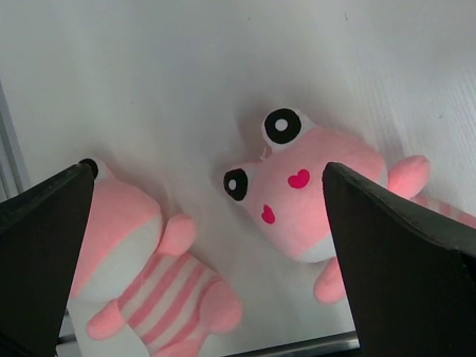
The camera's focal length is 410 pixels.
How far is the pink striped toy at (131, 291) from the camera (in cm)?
36.2
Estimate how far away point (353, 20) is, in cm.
36.7
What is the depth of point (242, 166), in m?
0.35
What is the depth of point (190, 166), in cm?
40.0
